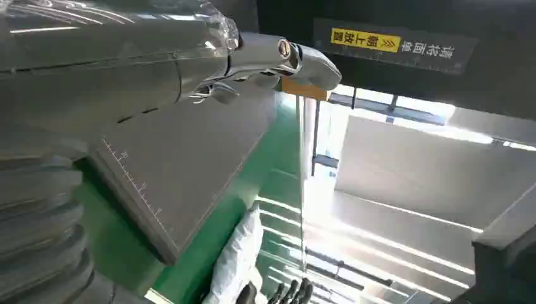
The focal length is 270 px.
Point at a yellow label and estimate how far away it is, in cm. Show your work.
Location: (347, 37)
Opposite edges: (331, 35), (398, 44)
Apparent size = sqrt((398 - 331)^2 + (44 - 35)^2) = 68 px
Real size: about 8.9 cm
Distance = focal length * real size / apparent size = 270 * 8.9 / 68 = 35.3 cm
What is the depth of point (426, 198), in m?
2.84
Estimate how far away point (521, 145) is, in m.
2.12
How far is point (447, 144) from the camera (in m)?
2.39
